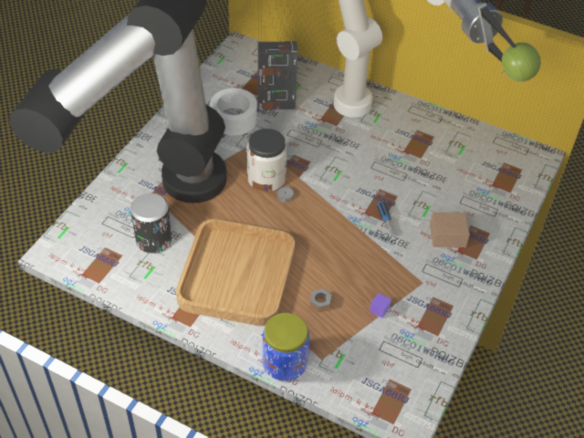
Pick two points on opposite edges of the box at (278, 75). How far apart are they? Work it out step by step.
Actual size ≈ 8.5 cm
Endpoints: (258, 75), (296, 75)
Size in the image = 296 − 258 = 38 px
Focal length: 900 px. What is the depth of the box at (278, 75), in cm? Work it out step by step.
Distance = focal length × actual size ÷ size in the image = 900 × 8.5 ÷ 38 = 201.3 cm
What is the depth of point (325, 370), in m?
1.676
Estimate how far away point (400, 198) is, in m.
1.960
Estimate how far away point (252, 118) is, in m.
2.060
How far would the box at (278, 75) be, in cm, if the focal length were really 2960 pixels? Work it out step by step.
Distance = focal length × actual size ÷ size in the image = 2960 × 8.5 ÷ 38 = 662.1 cm
